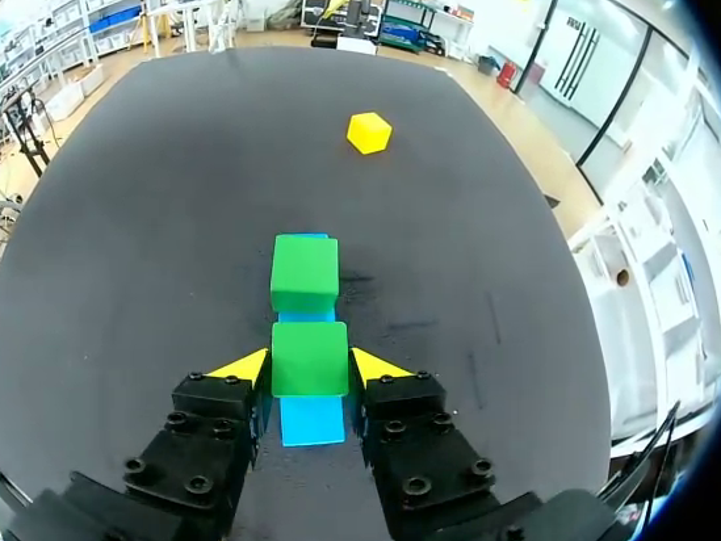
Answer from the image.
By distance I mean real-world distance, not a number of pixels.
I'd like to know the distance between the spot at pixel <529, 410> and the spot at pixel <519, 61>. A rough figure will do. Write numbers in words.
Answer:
four hundred ninety-five centimetres
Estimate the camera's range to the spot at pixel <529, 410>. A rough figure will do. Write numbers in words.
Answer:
eighteen centimetres
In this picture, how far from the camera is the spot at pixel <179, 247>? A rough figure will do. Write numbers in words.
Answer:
seventeen centimetres
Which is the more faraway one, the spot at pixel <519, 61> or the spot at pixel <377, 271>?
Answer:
the spot at pixel <519, 61>
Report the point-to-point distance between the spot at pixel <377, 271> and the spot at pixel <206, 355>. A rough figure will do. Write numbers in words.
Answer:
thirteen centimetres
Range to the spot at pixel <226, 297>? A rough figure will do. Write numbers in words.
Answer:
seventeen centimetres
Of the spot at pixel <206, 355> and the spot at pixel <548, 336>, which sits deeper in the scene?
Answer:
the spot at pixel <548, 336>
